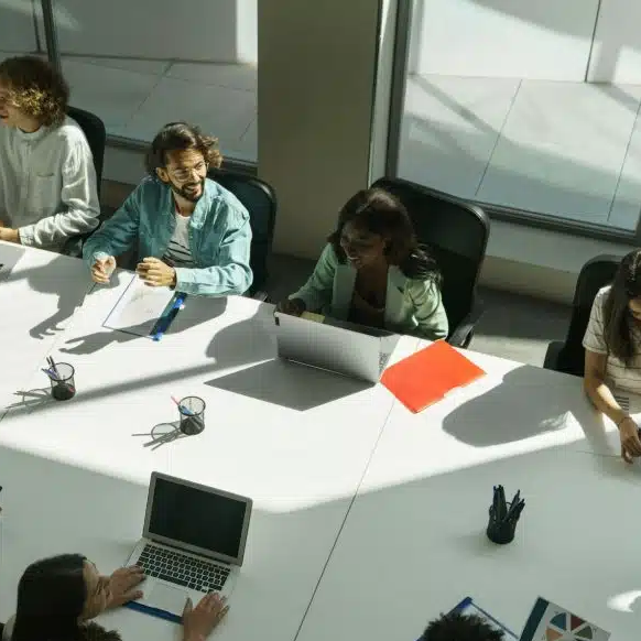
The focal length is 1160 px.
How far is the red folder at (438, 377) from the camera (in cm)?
358.4
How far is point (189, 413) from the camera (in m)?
3.449
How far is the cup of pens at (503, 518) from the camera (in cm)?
304.1
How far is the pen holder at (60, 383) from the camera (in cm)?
358.6
